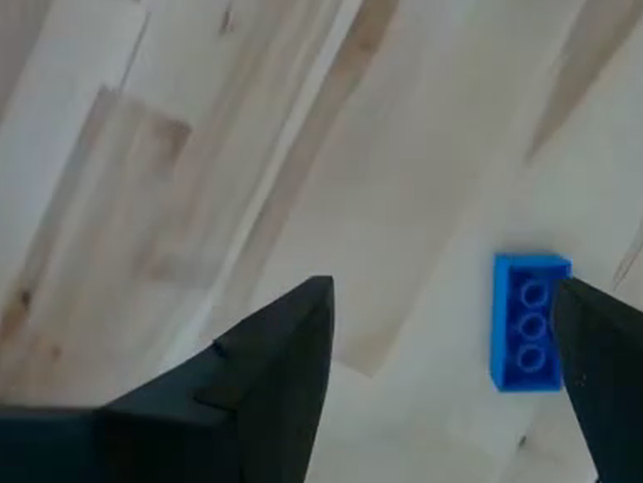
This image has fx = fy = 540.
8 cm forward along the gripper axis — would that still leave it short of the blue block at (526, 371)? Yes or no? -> Yes
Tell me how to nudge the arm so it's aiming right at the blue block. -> Right 5.1 cm, down 11.1 cm
